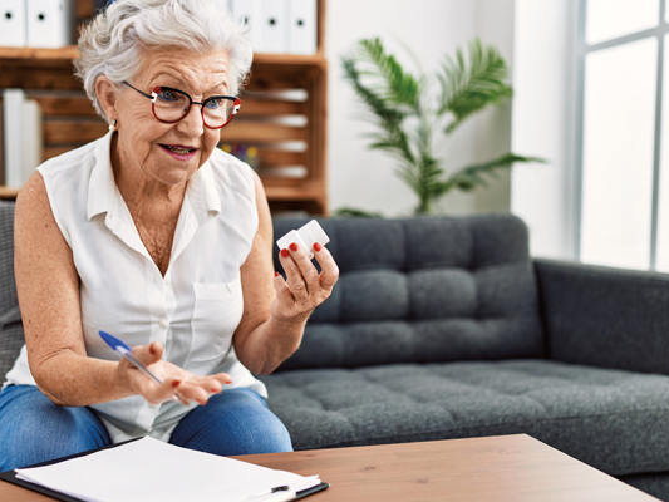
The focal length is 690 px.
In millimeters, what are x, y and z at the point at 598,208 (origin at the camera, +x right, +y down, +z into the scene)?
(997, -160, 2682)

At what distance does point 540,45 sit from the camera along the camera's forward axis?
8.93 ft

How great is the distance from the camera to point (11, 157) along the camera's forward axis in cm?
215

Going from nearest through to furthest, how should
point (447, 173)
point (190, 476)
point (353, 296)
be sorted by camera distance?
point (190, 476)
point (353, 296)
point (447, 173)

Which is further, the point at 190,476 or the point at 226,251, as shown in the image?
the point at 226,251

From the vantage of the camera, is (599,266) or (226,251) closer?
(226,251)

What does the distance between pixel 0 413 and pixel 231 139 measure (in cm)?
173

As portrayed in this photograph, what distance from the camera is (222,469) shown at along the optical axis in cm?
78

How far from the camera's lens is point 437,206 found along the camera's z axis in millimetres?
2947

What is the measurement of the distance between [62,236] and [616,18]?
2.28 meters

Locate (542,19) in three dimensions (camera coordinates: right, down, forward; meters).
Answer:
(0.80, -0.89, 2.71)

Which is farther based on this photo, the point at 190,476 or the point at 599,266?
the point at 599,266

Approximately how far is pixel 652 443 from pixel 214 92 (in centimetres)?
116

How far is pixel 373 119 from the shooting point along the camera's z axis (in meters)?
2.70

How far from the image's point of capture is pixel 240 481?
745mm

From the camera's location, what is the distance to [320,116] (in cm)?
250

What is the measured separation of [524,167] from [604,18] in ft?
2.03

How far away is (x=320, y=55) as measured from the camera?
7.80ft

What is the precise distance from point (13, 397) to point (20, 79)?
1.71 m

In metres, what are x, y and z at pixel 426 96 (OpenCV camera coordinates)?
(0.37, -0.64, 2.86)

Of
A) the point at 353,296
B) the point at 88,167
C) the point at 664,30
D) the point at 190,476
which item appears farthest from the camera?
the point at 664,30

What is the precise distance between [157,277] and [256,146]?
1.65 meters

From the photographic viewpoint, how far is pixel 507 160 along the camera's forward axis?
2451 millimetres
